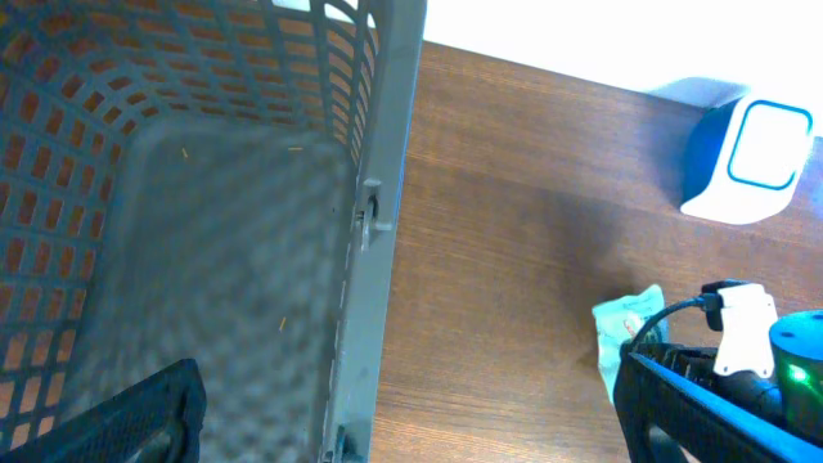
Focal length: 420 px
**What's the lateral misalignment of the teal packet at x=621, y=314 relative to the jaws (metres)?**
0.222 metres right

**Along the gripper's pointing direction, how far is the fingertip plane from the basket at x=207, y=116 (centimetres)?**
37.5 centimetres

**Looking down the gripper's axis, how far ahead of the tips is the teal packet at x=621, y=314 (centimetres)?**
28.8 centimetres

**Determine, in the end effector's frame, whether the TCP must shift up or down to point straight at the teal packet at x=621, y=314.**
down

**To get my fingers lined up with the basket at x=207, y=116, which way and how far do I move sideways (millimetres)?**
216 millimetres left

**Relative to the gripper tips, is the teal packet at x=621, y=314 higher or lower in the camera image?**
higher

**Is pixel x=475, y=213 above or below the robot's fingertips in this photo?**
above

